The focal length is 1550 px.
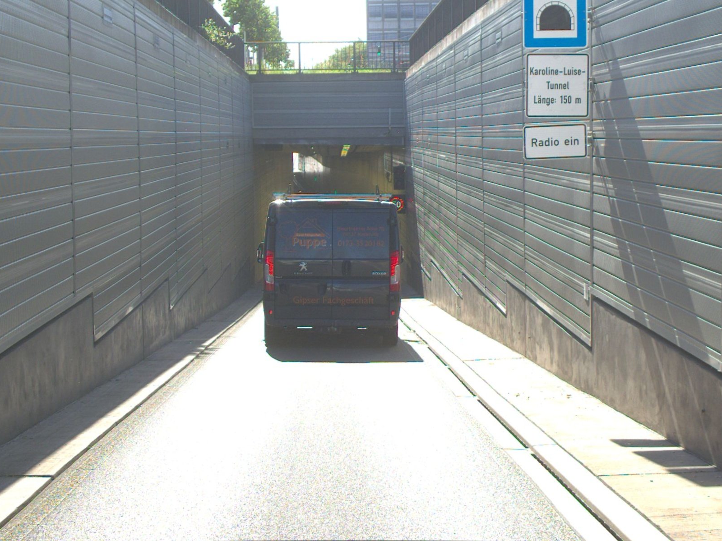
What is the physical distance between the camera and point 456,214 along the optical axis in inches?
1314

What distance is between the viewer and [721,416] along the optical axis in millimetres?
10296

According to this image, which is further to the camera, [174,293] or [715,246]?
[174,293]

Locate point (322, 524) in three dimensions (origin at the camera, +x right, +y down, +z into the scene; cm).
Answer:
(-21, 139, 851)

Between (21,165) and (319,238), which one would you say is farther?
(319,238)

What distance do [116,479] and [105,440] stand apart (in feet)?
5.79

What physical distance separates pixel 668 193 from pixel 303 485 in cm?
372

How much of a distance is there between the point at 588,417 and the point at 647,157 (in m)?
2.43

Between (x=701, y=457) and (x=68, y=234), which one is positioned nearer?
(x=701, y=457)

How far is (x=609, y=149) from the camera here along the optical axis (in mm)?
14280

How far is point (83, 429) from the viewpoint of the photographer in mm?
12298

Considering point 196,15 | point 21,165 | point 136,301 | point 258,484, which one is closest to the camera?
point 258,484

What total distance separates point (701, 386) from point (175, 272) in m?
12.4

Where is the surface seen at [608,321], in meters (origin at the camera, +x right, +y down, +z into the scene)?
(2.29, 0.47, 14.38)

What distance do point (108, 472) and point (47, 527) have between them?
84.5 inches

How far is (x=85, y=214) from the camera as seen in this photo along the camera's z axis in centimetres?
1441

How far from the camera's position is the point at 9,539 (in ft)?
26.2

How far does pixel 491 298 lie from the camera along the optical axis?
1026 inches

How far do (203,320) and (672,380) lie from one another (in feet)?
52.9

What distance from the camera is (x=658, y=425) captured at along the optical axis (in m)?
12.2

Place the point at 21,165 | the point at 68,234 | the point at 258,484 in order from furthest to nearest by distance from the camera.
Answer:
the point at 68,234 > the point at 21,165 > the point at 258,484

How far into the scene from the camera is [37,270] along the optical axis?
39.7ft

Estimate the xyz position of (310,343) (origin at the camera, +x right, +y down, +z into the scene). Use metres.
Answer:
(-0.76, 1.11, 23.49)
